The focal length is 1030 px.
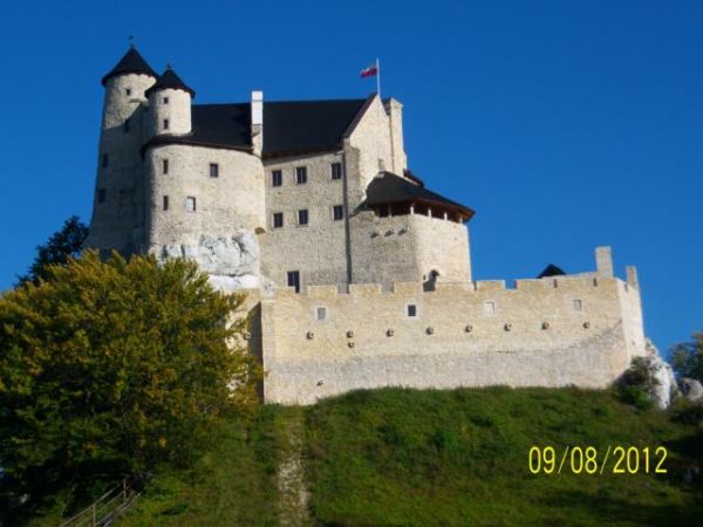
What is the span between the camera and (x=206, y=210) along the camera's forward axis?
55656 millimetres

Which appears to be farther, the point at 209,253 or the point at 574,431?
the point at 209,253

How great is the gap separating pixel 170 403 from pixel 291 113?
1126 inches

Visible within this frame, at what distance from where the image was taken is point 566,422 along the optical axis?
42750mm

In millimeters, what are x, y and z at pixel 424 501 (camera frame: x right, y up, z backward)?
(2658, -8654, -37500)

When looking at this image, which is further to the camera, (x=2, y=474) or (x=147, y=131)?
(x=147, y=131)

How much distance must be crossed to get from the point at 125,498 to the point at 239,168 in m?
24.0

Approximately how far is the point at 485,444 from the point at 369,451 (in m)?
4.64

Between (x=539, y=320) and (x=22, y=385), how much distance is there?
2265 cm

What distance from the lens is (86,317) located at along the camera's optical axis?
123ft

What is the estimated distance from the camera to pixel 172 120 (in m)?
57.6

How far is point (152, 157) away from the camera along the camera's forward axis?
185ft

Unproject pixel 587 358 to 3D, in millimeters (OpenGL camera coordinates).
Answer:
(10633, -4301, -46531)

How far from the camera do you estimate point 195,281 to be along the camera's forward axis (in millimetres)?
40469

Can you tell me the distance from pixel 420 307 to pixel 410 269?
24.4 ft

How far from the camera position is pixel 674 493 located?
1501 inches

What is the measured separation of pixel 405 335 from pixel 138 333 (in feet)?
44.0

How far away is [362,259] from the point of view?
5509 cm

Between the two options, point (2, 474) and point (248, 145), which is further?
point (248, 145)

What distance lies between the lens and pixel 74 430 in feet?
118

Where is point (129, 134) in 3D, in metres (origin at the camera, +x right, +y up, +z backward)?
(-12.87, 7.51, -59.91)
